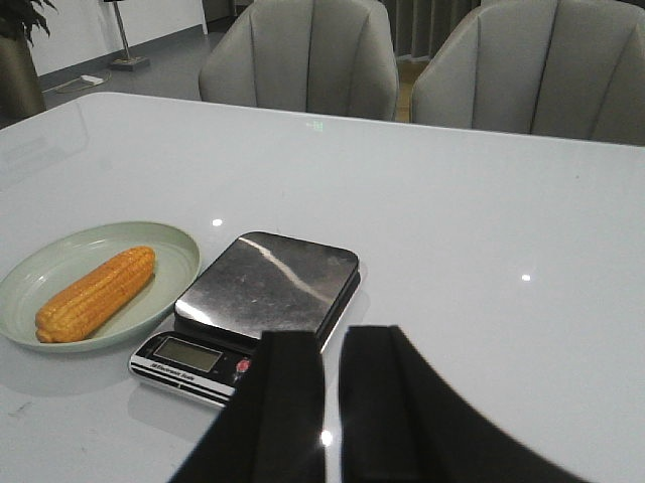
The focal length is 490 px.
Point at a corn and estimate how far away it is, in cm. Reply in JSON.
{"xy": [84, 306], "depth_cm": 44.5}
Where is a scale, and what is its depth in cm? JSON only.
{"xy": [272, 282], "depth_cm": 46.3}
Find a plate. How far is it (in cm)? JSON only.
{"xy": [58, 264], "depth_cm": 54.9}
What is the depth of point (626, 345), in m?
0.434
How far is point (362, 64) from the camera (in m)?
1.132
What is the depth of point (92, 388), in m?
0.417
